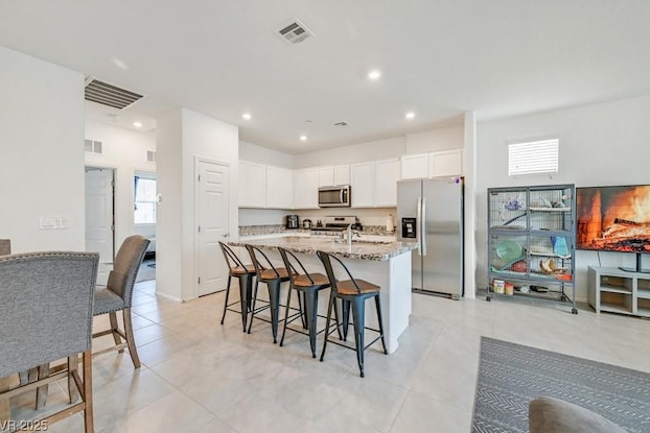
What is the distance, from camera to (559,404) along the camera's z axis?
0.70m

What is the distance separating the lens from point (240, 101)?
363 cm

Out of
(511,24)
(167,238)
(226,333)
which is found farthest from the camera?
(167,238)

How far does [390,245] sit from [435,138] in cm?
286

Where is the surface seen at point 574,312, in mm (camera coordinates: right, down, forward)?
(3137, 1210, 3467)

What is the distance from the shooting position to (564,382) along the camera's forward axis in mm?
2057

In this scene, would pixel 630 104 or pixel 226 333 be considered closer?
pixel 226 333

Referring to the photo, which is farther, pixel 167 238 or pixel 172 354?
pixel 167 238

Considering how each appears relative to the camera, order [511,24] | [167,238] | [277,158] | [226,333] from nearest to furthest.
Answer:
[511,24], [226,333], [167,238], [277,158]

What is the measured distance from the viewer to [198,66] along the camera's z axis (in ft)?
9.08

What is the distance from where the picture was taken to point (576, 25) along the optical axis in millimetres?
2184

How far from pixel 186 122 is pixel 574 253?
556 cm

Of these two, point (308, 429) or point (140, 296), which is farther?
point (140, 296)

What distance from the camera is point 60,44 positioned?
7.92 feet

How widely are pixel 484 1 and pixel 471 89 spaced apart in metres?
1.50

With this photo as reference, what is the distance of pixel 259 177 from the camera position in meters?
5.51

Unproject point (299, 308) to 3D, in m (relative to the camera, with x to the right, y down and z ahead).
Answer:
(-0.29, 1.02, 3.04)

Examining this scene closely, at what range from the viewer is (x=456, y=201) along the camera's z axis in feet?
13.5

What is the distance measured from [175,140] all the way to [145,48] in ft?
5.30

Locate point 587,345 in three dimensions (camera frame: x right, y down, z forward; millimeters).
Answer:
(2501, 1233, 2624)

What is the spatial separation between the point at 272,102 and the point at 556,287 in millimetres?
4918

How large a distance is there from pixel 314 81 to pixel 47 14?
225 cm

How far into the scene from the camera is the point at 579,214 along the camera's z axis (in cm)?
377
